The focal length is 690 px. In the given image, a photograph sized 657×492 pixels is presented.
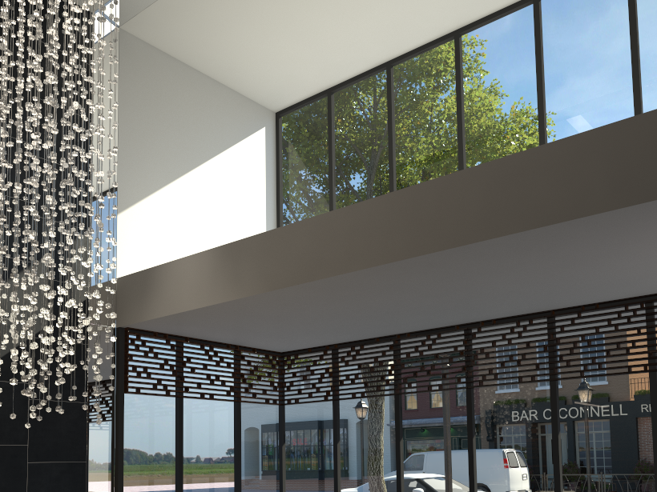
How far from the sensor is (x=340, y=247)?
5.20m

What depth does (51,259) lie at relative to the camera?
4782mm

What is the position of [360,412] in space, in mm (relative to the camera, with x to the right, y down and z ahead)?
(355, 1841, 7568)

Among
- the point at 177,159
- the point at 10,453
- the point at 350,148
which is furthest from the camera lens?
the point at 350,148

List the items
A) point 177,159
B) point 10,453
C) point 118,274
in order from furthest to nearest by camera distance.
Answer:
point 177,159
point 118,274
point 10,453

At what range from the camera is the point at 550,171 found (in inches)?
168

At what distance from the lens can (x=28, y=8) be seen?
7.04 metres

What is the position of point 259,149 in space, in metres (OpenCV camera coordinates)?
(-0.85, -1.17, 9.13)

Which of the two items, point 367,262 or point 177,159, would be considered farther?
point 177,159

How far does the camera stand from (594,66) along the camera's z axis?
6821 mm

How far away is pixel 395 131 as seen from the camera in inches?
322

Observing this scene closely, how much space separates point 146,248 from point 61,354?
2.56 m

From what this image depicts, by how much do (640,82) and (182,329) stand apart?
4.79 m

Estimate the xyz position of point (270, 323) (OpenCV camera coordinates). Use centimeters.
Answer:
(-57, 75, 678)

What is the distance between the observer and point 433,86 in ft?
26.1

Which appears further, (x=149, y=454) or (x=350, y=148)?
(x=350, y=148)

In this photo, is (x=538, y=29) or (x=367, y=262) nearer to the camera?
(x=367, y=262)

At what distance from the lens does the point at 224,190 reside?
848 cm

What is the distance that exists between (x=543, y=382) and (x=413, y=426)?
1.51 metres

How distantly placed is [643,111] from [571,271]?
2068mm

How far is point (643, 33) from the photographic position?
660 cm

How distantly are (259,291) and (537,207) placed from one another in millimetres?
2345

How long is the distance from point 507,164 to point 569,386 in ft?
8.71
